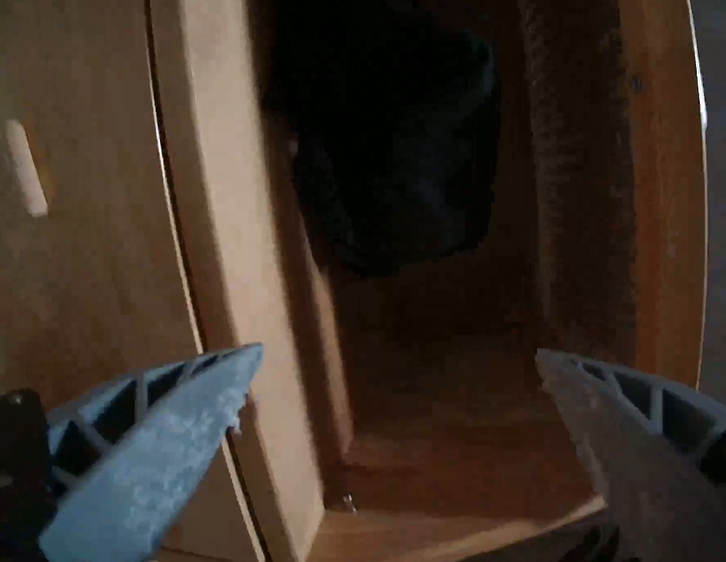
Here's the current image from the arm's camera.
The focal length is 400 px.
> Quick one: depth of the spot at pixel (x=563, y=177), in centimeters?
The spot at pixel (x=563, y=177) sits about 23.2 cm away.
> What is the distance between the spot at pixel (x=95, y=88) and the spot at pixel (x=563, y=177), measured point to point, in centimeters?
Just about 24.3 cm.
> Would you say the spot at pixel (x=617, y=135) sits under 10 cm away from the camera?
No.
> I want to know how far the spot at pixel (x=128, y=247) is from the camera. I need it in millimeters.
Approximately 137 mm.
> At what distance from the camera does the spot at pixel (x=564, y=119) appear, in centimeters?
Estimated at 21.8 cm.
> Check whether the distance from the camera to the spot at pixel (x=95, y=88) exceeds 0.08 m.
Yes.
